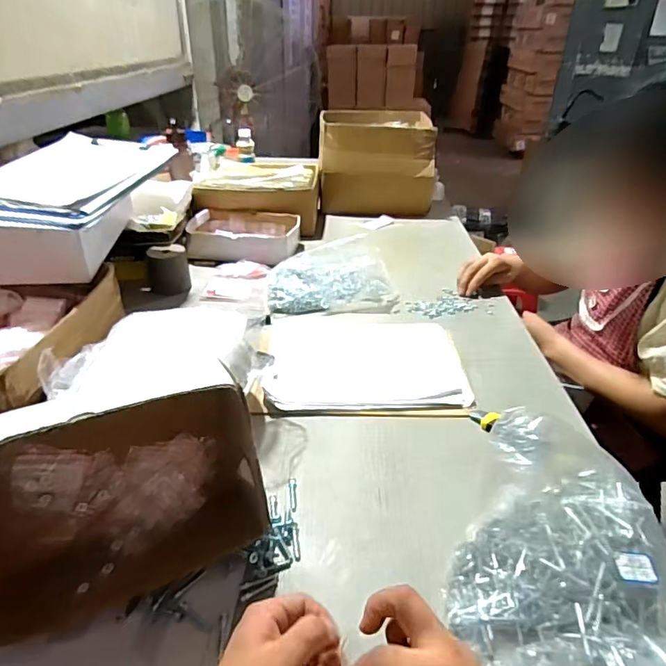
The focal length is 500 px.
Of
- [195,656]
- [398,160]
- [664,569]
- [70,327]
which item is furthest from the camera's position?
[398,160]

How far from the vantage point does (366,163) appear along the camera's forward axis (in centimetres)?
145.7

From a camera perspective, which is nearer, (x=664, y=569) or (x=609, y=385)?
(x=664, y=569)

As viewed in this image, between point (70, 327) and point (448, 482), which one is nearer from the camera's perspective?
point (448, 482)

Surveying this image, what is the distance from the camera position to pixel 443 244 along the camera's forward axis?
140.1 centimetres

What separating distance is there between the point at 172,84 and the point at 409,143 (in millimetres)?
1389

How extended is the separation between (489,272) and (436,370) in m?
0.328

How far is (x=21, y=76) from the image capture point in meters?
1.105

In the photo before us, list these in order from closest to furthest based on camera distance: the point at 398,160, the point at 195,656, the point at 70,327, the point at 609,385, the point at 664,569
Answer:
the point at 195,656, the point at 664,569, the point at 70,327, the point at 609,385, the point at 398,160

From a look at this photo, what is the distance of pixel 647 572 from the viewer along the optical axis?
1.437ft

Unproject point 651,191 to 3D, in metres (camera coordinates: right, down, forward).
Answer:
(0.580, -0.258, 0.912)

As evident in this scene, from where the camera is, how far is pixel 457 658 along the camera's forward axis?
1.052 feet

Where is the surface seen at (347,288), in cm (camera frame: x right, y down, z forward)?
(3.1, -9.4, 105.3)

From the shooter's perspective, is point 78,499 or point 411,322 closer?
point 78,499

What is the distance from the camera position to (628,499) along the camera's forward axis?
495 millimetres

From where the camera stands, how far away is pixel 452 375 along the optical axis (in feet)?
2.538

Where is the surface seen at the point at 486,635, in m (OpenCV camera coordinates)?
(0.131, 0.259, 0.428)

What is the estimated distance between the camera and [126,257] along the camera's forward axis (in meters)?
1.033

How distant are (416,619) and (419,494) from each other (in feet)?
0.803

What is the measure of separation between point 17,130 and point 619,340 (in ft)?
4.356

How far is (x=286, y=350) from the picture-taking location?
839mm

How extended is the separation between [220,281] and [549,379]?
66.1 cm

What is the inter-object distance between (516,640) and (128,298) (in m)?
0.940
